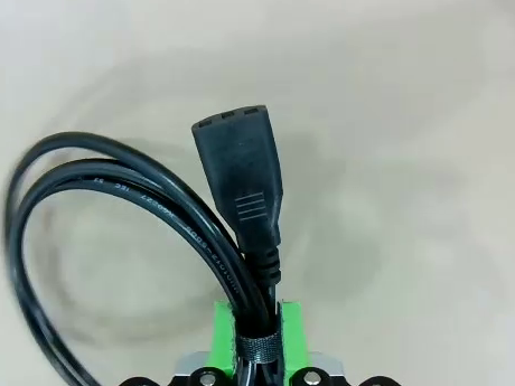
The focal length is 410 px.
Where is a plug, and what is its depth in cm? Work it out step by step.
Location: (239, 177)
Opposite edges: (218, 211), (282, 193)
Size in pixels = sqrt((282 - 218)**2 + (211 - 193)**2) = 66 px
Physical size ~ 2.0 cm
Depth = focal length * physical size / size in pixels = 410 * 2.0 / 66 = 12.4 cm
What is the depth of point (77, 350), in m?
0.24
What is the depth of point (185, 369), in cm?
11.2
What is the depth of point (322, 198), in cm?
21.1
